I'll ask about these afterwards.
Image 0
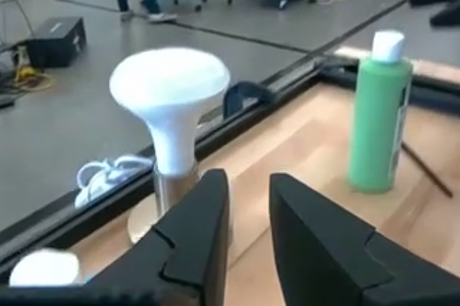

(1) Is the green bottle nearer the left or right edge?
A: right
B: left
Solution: A
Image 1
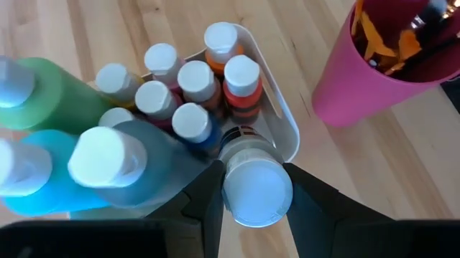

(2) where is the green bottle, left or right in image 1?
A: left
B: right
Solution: A
